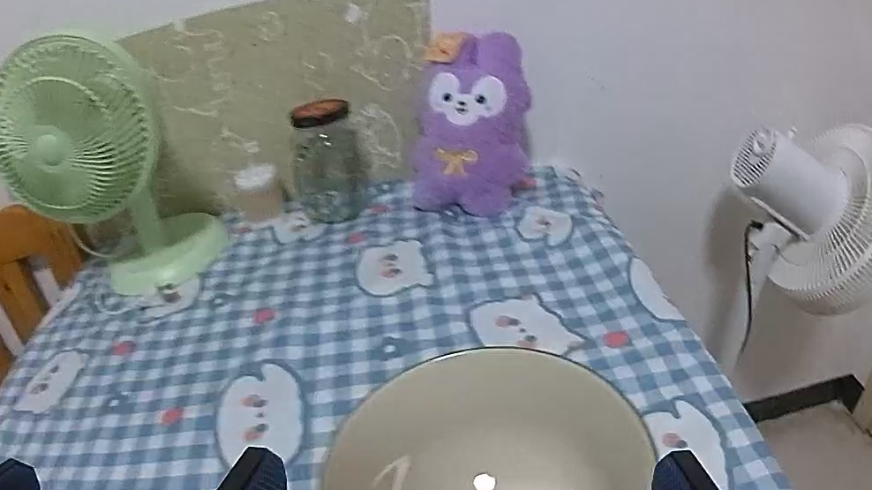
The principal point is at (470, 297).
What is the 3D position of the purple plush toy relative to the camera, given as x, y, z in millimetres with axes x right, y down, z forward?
(2, -175, 598)
